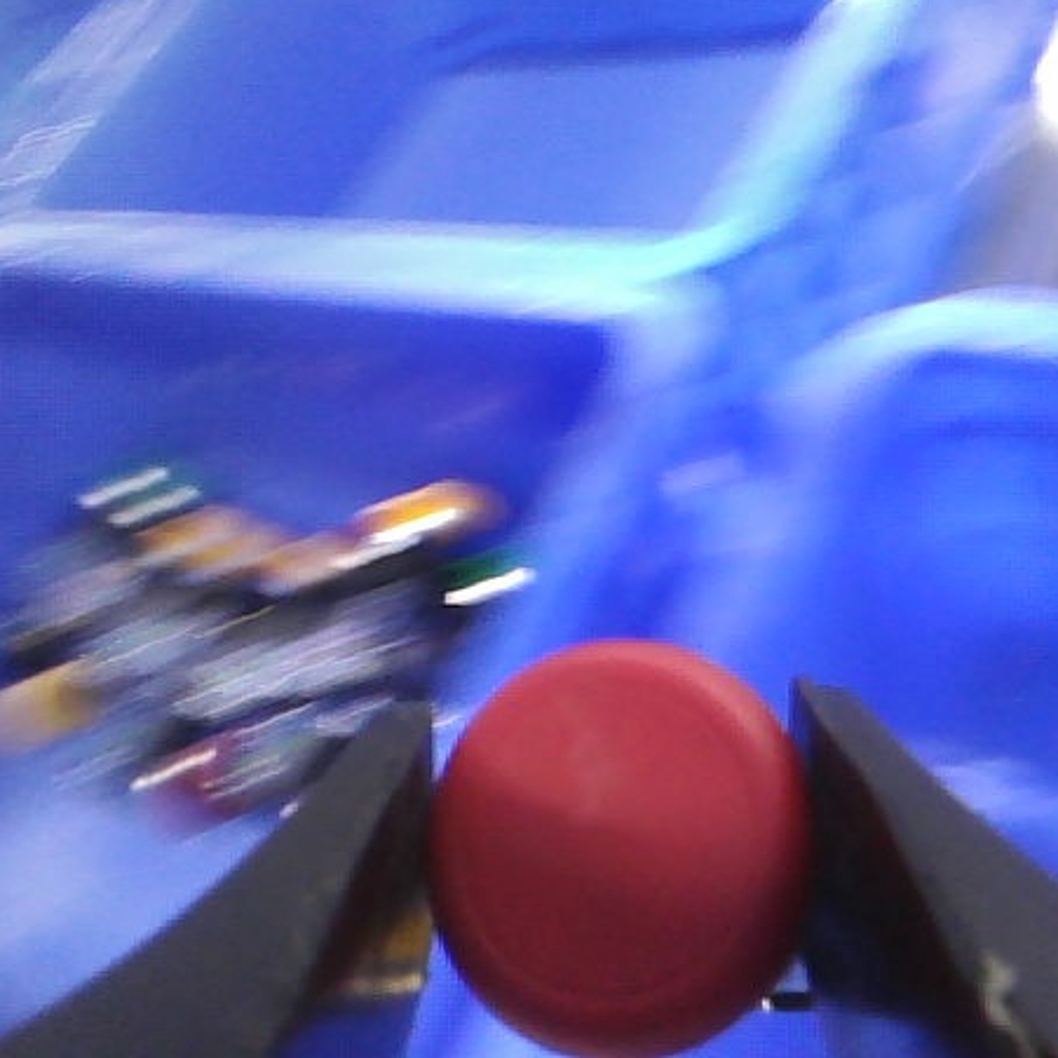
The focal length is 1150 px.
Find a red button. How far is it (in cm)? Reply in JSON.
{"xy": [622, 829], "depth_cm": 9.9}
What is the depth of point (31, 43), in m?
0.684
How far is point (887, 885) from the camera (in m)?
0.084
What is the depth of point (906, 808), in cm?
8.9
